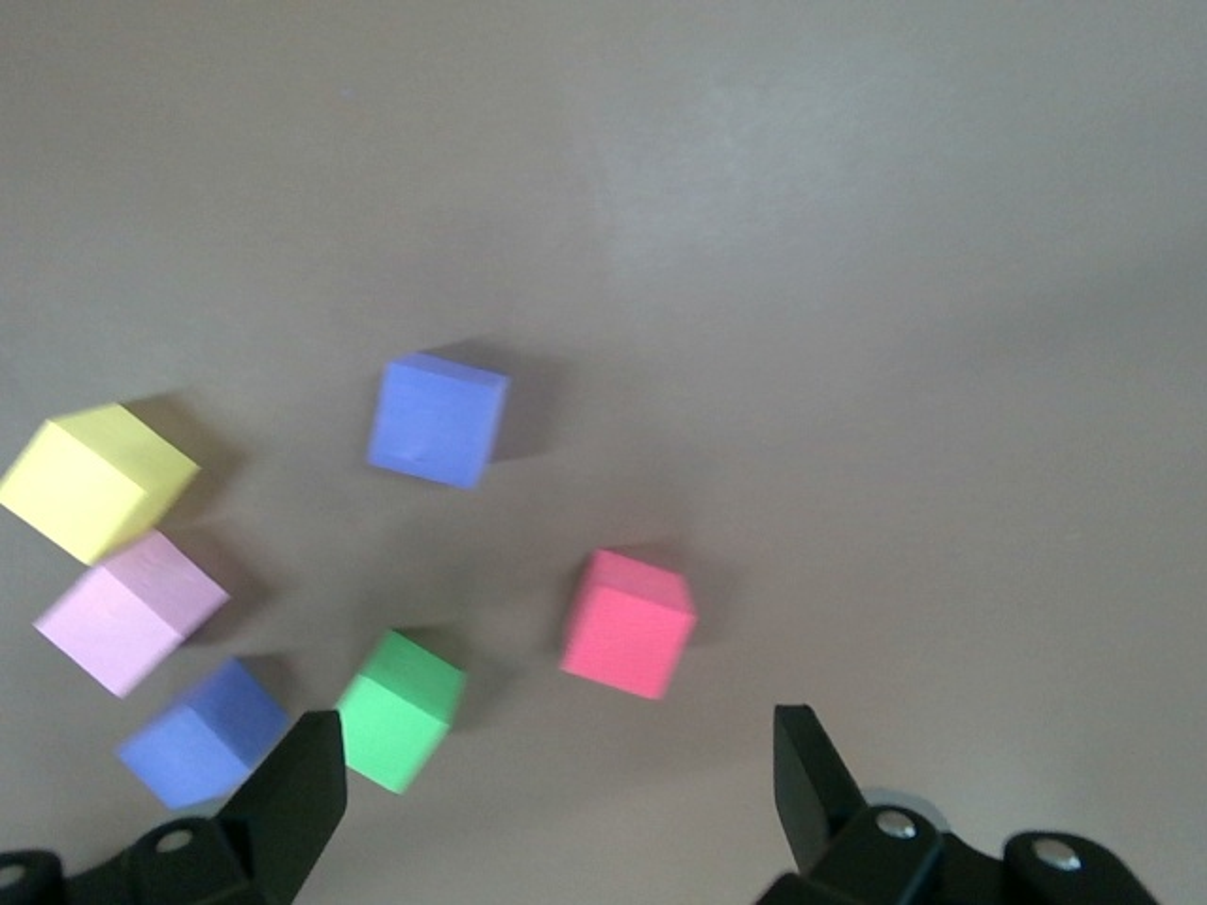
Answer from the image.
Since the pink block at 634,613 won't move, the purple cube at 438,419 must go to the right in the image to meet it.
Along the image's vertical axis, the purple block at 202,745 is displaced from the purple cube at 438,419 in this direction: down.
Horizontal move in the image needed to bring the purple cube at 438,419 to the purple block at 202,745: left.
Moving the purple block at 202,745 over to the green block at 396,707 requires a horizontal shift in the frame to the right.
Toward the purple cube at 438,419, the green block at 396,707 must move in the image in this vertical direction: up.
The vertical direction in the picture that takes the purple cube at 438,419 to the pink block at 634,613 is down.
